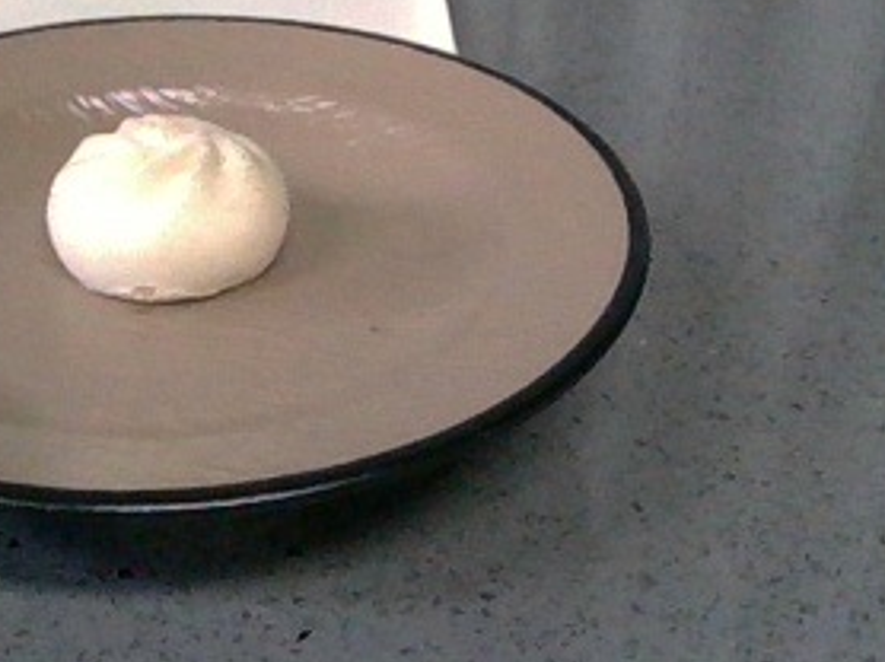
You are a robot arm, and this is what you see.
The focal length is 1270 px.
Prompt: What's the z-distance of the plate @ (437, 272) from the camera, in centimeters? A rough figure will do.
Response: Roughly 32 cm.

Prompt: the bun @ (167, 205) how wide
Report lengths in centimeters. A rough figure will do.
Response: Roughly 6 cm.

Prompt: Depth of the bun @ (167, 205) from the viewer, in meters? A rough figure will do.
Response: Roughly 0.29 m.

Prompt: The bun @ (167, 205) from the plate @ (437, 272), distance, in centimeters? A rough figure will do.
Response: Roughly 7 cm.

